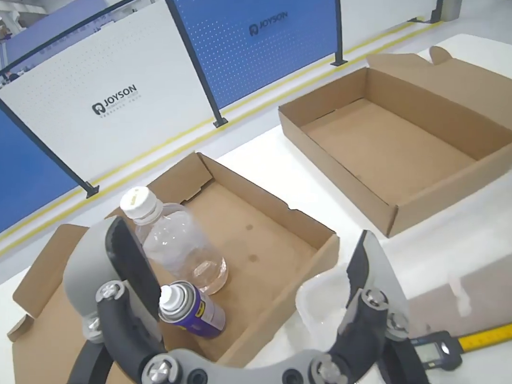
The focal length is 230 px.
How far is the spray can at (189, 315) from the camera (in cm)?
22.5
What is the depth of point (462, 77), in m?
0.415
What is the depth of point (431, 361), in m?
0.200
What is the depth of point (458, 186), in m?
0.269
